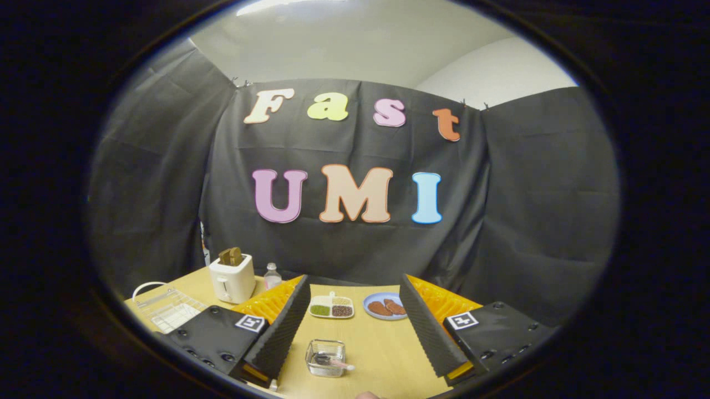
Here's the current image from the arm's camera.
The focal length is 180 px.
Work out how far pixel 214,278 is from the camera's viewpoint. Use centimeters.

40.4 cm

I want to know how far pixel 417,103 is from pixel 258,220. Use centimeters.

121.3 cm

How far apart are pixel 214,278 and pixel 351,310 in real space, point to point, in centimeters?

47.7 cm

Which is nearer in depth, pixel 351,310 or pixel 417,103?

Pixel 351,310

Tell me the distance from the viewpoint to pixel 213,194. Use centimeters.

79.4 cm

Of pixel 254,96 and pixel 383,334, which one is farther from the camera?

Pixel 254,96

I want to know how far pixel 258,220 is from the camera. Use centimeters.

83.7 cm

